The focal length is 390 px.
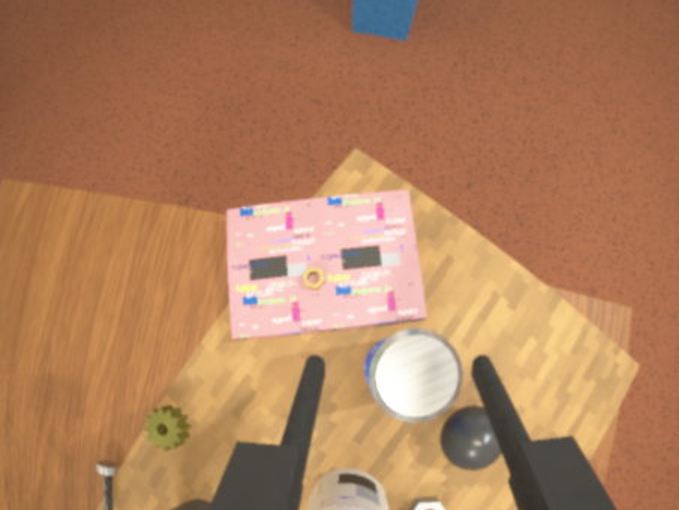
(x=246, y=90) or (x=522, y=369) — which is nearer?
(x=522, y=369)

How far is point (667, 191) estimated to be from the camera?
115.1cm

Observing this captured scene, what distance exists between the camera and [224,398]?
326 millimetres

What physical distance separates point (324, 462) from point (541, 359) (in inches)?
8.89

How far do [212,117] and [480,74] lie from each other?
993 mm

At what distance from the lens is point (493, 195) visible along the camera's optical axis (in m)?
1.159

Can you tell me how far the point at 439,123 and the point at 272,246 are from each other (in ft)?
3.537

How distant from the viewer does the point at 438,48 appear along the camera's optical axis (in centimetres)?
132.6

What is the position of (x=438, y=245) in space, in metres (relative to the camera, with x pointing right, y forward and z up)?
(0.093, 0.354, 0.010)

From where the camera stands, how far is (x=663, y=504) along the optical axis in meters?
0.838

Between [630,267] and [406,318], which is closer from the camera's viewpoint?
[406,318]

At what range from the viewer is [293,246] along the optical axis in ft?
1.079

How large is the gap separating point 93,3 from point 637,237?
9.381 feet

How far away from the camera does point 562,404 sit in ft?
1.014

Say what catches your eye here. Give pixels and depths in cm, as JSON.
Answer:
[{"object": "can", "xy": [414, 374], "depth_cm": 19.8}, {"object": "nut", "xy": [311, 272], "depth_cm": 31.5}, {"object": "gear", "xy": [174, 425], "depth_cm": 29.9}, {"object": "box", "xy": [333, 243], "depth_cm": 32.8}, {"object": "ball", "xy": [469, 438], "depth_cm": 25.9}]

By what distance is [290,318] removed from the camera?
31.3cm

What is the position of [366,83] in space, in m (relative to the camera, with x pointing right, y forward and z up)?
(0.083, 1.285, 0.613)
